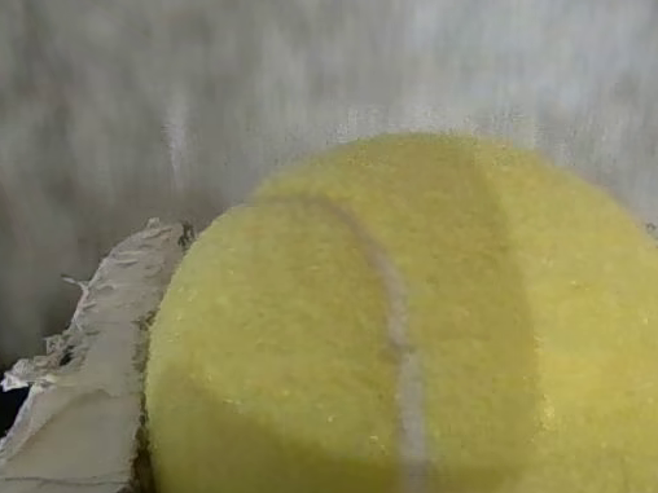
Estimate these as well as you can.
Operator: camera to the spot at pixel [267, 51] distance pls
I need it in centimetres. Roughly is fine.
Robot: Approximately 39 cm
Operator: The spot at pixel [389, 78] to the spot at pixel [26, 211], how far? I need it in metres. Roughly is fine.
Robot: Approximately 0.20 m
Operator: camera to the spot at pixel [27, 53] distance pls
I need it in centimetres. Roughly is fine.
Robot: Approximately 40 cm
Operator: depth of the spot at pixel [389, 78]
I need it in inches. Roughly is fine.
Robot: Approximately 16 in
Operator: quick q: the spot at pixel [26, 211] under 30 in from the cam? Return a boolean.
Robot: True
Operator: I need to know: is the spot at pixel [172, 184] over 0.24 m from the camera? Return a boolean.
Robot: True
